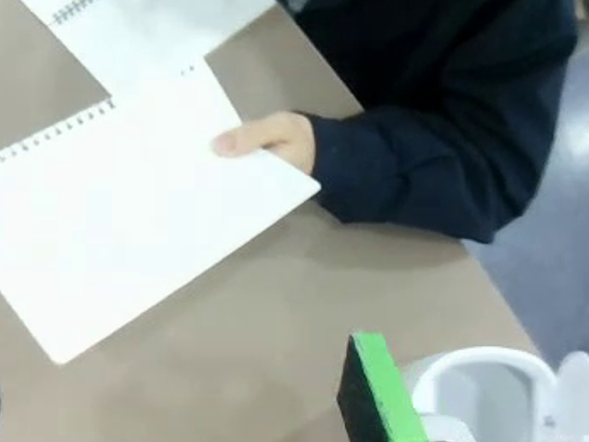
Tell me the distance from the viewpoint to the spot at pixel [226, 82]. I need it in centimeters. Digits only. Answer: 62
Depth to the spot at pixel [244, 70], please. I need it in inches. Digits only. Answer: 25
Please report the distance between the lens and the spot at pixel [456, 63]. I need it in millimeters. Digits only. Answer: 550
